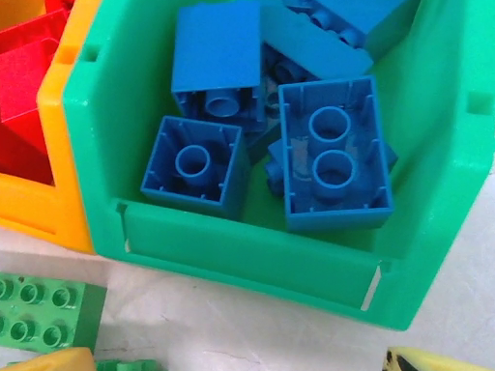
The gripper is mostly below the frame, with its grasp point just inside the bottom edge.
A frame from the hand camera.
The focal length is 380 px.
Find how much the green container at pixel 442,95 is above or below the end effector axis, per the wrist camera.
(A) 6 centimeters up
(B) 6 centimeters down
A
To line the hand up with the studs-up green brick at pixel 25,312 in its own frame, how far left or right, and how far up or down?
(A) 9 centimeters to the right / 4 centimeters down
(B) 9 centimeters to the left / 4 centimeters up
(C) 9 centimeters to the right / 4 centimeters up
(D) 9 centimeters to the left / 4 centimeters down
D
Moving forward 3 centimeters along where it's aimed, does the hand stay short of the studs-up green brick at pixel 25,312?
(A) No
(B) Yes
B
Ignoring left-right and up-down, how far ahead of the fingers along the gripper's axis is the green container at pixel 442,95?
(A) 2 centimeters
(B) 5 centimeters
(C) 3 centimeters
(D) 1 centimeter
B
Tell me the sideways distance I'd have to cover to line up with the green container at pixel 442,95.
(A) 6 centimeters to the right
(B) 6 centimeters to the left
A
